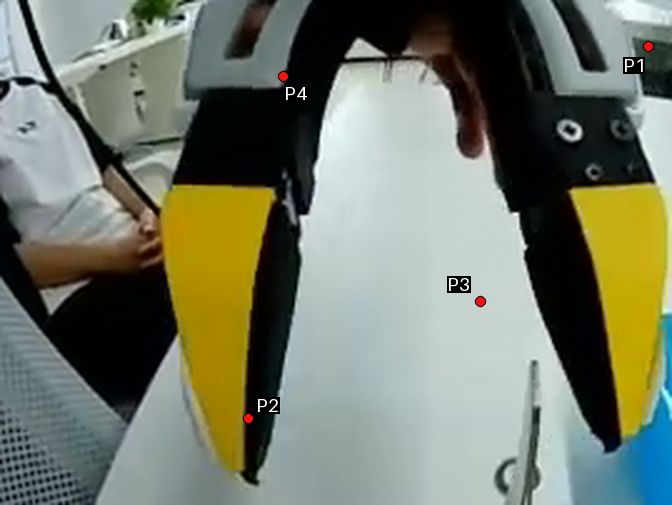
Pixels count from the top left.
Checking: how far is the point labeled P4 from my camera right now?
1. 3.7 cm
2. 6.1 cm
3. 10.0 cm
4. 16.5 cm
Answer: 3
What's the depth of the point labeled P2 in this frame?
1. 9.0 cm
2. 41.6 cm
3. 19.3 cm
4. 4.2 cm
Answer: 1
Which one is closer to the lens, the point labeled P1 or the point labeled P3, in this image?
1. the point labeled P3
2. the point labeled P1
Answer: 1
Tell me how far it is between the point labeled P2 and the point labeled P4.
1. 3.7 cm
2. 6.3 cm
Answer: 2
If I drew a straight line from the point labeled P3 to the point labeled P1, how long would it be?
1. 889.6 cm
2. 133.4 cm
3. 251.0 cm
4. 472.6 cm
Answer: 3
